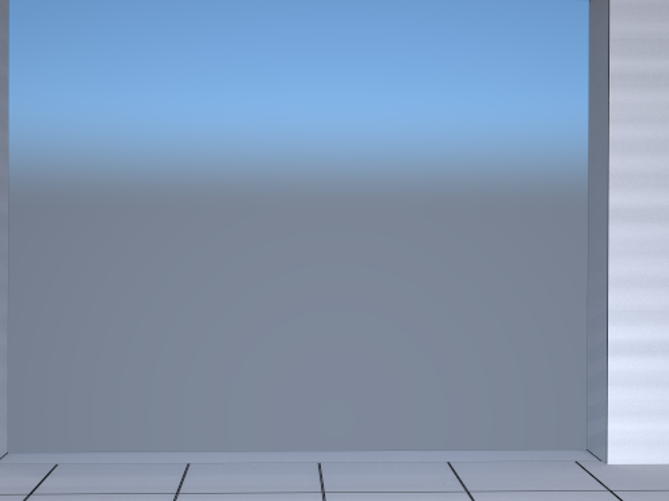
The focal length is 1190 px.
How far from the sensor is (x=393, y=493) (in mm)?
4975

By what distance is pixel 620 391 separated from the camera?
5563 millimetres

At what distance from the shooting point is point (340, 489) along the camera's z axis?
16.6 feet

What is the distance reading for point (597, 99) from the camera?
18.7 feet

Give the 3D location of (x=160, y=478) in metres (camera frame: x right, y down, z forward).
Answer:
(-0.76, 0.99, 5.24)

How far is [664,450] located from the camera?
5578 mm

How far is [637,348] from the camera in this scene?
18.2 ft

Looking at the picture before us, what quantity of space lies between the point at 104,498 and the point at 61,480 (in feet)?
1.39

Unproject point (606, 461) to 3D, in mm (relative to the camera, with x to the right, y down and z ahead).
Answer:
(1264, 979, 5580)

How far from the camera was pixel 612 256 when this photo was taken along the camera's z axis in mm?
5542

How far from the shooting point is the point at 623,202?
554cm

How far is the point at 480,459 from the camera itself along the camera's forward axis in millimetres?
5685

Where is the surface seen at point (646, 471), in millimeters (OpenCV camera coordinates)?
(1409, 998, 5411)
